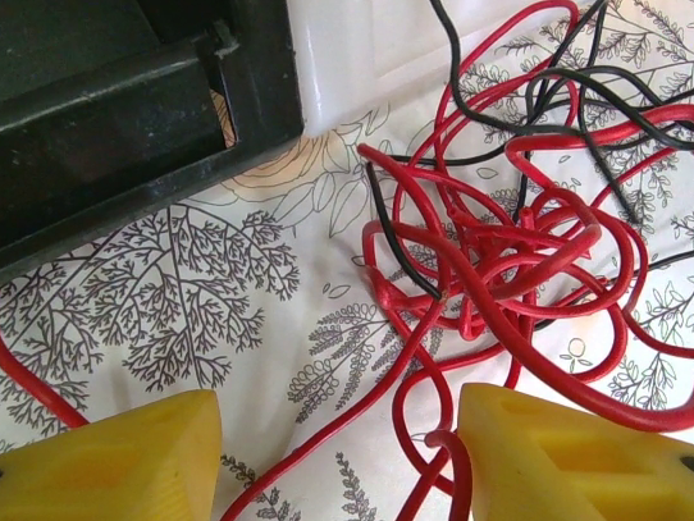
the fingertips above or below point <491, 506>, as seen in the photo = above
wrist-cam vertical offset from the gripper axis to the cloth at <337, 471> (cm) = 3 down
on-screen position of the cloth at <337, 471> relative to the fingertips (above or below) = below
